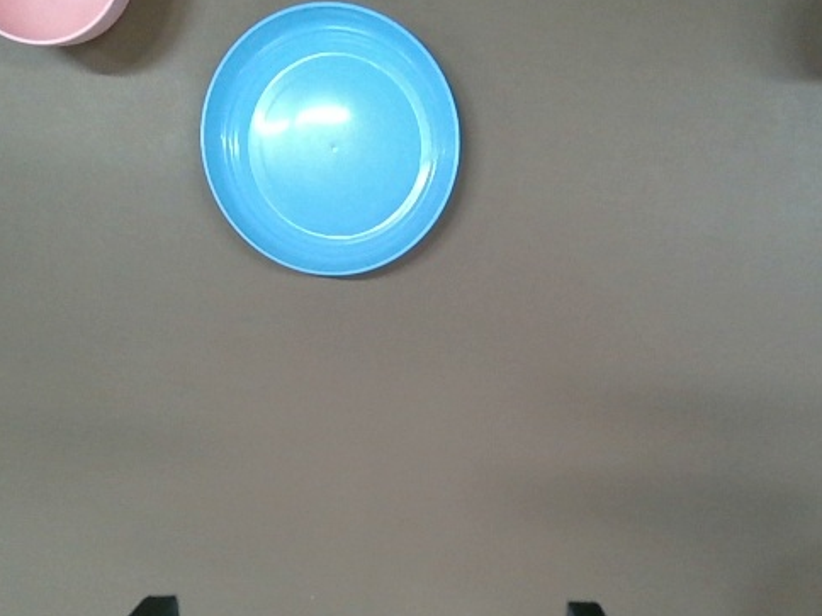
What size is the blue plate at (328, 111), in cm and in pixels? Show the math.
True size ≈ 19.9 cm
Edge pixels: (330, 4), (330, 274)
Size in the image = 274 − 4 = 270 px
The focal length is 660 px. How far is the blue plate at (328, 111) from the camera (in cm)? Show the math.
Depth = focal length × true size / size in the image = 660 × 19.9 / 270 = 48.6 cm
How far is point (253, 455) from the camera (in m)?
0.59
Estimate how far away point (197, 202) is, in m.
0.54
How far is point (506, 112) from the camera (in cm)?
51.2
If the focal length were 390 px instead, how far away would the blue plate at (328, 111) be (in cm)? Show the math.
Depth = focal length × true size / size in the image = 390 × 19.9 / 270 = 28.7 cm
